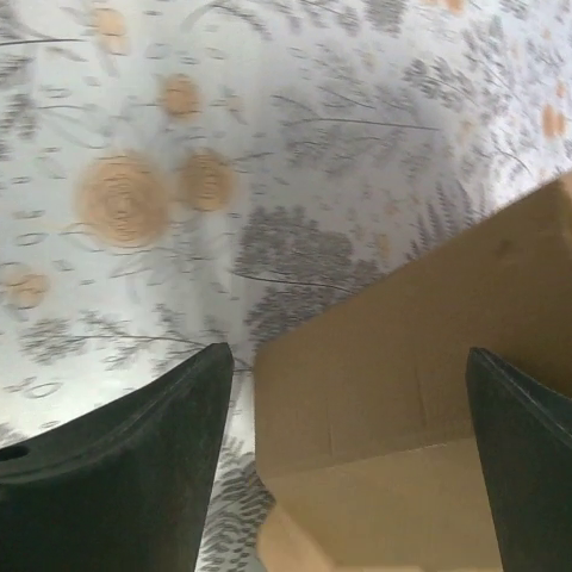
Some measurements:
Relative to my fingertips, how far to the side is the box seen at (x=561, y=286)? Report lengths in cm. Right by 5.8 cm
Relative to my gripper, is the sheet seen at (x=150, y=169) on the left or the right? Left
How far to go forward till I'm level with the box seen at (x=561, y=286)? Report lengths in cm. Approx. 1.0 cm
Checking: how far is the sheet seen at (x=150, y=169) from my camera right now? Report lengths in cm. Approx. 22.2 cm
